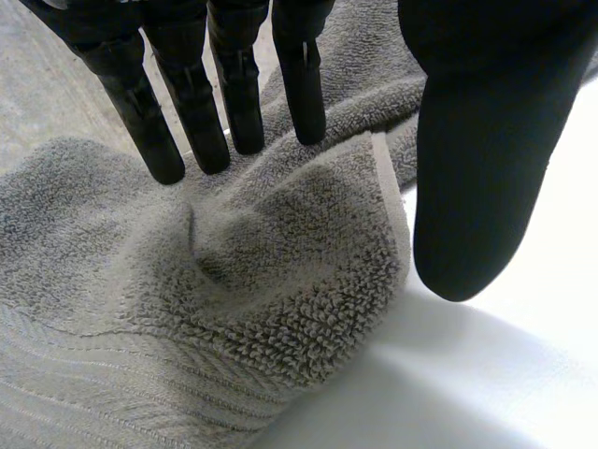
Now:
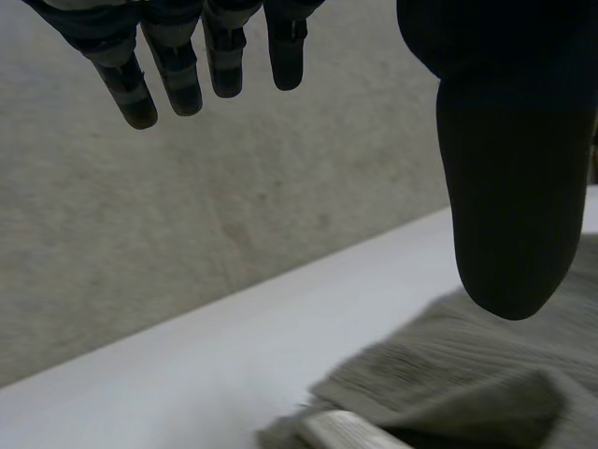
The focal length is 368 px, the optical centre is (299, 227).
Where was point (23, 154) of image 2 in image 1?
out of view
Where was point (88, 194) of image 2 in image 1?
out of view
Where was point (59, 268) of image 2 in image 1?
out of view
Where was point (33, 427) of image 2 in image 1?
out of view
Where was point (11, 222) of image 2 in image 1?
out of view
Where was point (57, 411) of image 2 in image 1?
out of view
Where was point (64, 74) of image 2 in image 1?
out of view
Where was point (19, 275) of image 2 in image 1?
out of view
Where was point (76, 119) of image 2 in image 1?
out of view
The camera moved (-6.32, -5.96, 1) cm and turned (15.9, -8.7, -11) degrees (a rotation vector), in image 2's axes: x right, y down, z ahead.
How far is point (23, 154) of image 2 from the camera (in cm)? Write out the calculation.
In image 1: out of view, so can't triangulate
Depth ≈ 52.4 cm
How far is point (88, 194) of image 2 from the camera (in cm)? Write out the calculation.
In image 1: out of view, so can't triangulate
Depth ≈ 56.0 cm
